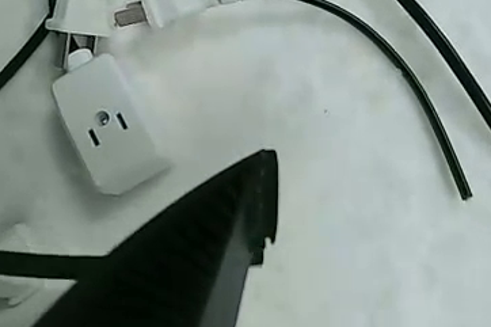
The breadth of the white adapter at (101, 111) is about 2.8 centimetres.
At its longest, the white adapter at (101, 111) measures roughly 5.7 centimetres.
